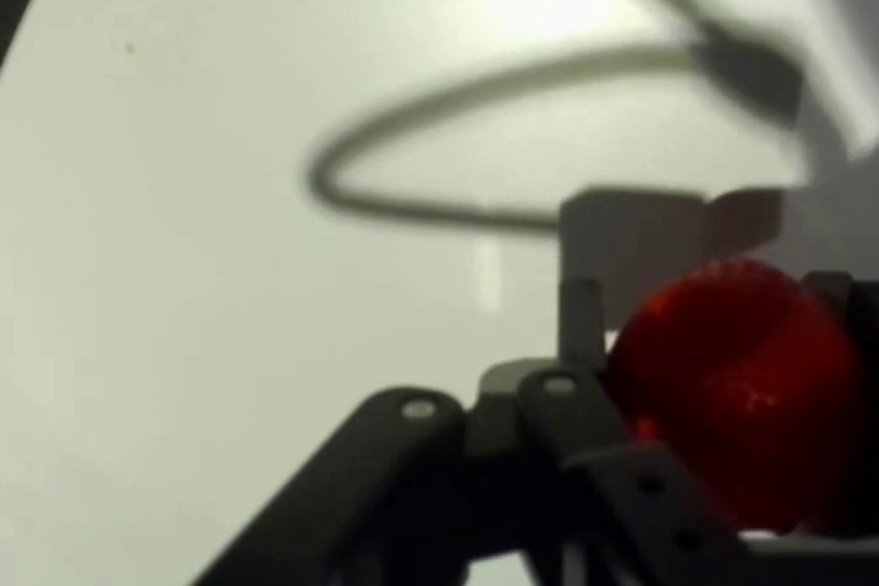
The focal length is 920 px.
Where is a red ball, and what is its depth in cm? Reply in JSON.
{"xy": [733, 364], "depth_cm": 14.5}
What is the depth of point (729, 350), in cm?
14.6
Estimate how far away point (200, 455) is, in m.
0.224
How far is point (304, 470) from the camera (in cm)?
10.6
